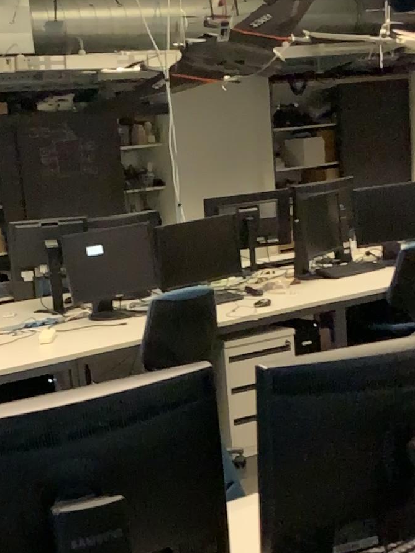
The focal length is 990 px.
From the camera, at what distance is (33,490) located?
1433mm

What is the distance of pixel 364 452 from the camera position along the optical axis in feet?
5.32

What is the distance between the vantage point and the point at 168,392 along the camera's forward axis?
155cm

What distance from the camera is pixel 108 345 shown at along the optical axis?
4.61 meters

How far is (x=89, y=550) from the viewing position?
1.37 m

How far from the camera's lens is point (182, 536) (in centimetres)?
159

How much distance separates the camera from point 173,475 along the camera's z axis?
5.11 feet

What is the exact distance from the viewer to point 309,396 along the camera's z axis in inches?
61.6
